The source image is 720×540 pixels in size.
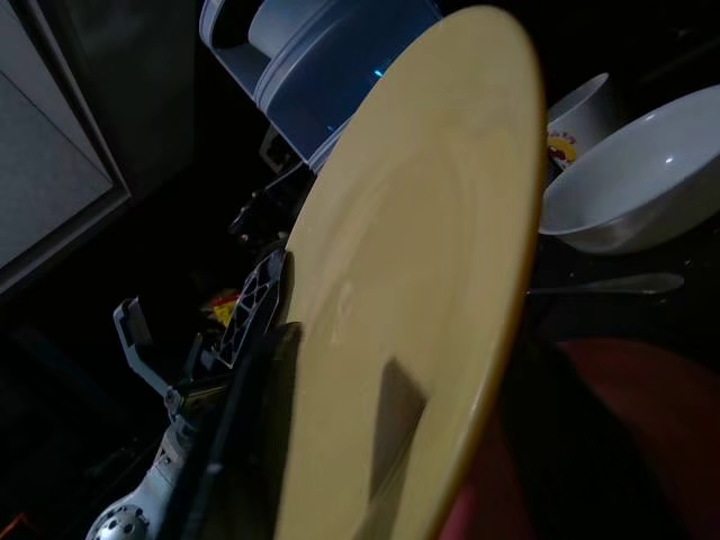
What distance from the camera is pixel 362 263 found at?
6.85 inches

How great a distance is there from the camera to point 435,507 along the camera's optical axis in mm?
62

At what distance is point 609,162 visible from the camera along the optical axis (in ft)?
1.301

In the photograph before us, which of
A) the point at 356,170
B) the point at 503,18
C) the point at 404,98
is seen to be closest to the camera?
the point at 503,18

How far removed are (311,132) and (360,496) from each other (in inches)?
19.87

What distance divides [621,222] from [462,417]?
27.5cm

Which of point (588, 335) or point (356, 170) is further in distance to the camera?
point (588, 335)

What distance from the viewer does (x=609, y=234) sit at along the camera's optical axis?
0.989ft

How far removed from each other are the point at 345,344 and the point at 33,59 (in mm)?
900

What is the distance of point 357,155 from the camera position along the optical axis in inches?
8.05

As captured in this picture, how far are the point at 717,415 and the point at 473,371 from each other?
17.7 centimetres

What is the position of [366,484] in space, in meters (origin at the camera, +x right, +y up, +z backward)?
(0.001, -0.055, -0.110)

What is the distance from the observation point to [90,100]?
2.919 ft

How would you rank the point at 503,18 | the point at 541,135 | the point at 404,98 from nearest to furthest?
the point at 541,135 → the point at 503,18 → the point at 404,98

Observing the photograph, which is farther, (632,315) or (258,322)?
(632,315)

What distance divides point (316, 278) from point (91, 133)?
104.5 centimetres

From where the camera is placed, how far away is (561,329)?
31.8 centimetres

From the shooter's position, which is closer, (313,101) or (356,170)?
(356,170)

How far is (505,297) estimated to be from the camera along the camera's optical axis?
0.065 m

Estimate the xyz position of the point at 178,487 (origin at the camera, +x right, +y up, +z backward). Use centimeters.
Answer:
(-2.8, -3.4, -6.8)

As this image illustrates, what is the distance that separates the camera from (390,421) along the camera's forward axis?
3.99 inches

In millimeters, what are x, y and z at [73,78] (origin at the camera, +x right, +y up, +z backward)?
(-512, 325, -800)

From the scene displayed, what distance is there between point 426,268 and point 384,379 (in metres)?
0.033
